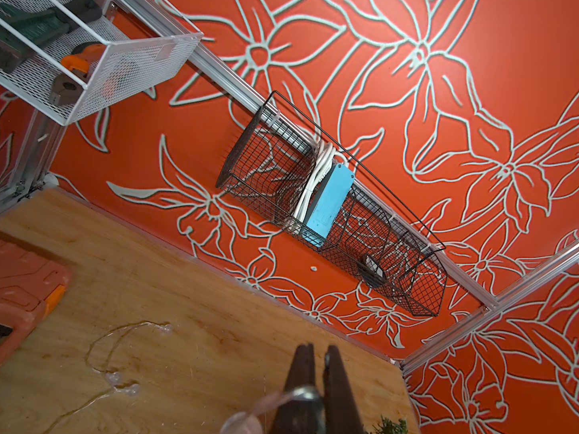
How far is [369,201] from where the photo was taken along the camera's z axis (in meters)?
0.608

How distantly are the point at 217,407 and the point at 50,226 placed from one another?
0.431m

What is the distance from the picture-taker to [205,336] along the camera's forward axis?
1.930ft

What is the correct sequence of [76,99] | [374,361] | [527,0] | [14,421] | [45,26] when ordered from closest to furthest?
[76,99]
[45,26]
[14,421]
[527,0]
[374,361]

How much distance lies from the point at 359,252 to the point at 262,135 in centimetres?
38.9

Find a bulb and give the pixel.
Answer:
(241,431)

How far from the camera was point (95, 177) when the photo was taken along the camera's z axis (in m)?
0.618

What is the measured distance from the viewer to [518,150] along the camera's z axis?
0.563m

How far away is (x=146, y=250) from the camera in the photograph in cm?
63.6

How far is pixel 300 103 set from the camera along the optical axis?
527mm

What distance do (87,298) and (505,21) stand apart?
0.872 metres

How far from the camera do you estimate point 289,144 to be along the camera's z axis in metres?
0.536

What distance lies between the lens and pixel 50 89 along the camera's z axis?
267 mm

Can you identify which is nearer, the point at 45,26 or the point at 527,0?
the point at 45,26

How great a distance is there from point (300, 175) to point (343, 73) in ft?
0.706

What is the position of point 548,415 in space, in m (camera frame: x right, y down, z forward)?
(0.669, 0.480, 0.629)

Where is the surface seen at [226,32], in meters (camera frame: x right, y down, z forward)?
(-0.105, -0.299, 0.470)

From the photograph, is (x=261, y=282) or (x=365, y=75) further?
(x=261, y=282)
